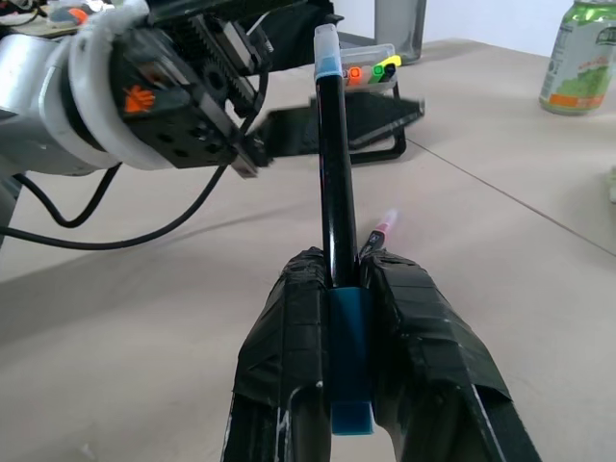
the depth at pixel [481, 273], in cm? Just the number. 23.1
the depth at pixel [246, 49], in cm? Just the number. 16.3
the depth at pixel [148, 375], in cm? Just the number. 19.8
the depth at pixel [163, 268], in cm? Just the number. 26.3
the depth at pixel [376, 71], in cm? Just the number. 32.8
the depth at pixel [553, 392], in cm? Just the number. 16.9
